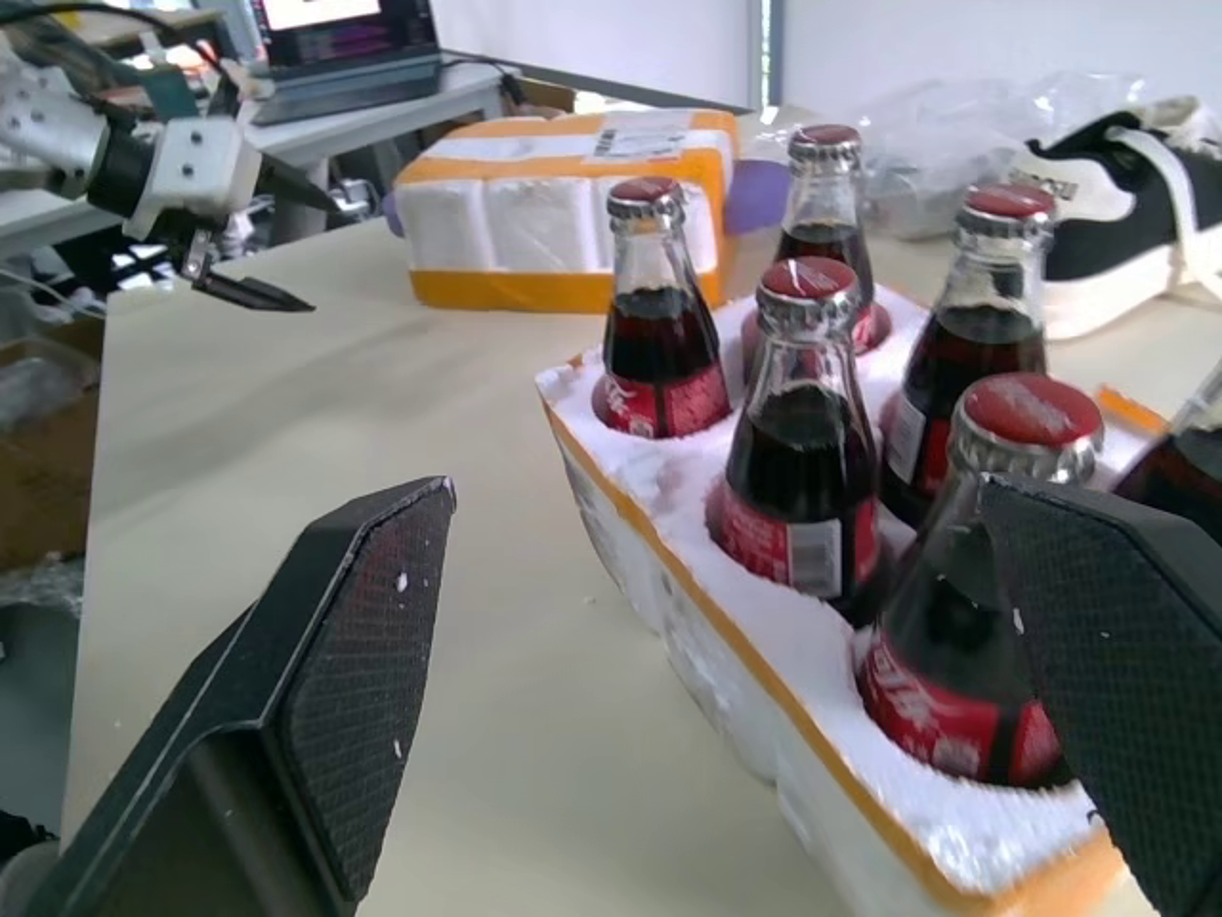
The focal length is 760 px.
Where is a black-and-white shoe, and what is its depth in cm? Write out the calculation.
Location: (1135, 180)
Endpoints: (1105, 118), (1151, 299)
Apparent size = sqrt((1151 - 1105)^2 + (299 - 118)^2) = 187 px
True size ≈ 11.8 cm
Distance from the camera = focal length * true size / apparent size = 760 * 11.8 / 187 = 48.0 cm
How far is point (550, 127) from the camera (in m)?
0.638
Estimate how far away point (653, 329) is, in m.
0.288
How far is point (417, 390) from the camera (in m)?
0.533
